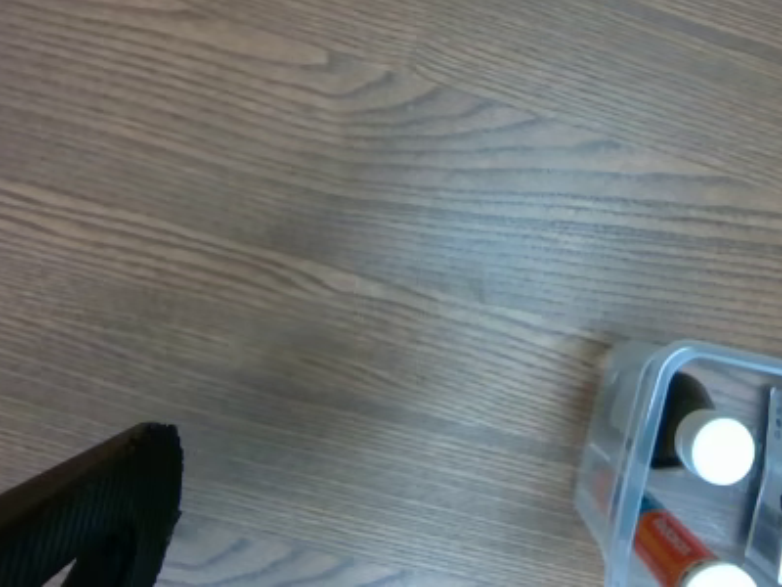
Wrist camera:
Is the white cap seen at column 716, row 447 narrower than 10 mm or not? Format: JSON -> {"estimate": false}
hey, quick one: which side does the white cap seen at column 716, row 447 need to scoot toward to be centred horizontally in the picture? Format: JSON -> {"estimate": "left"}
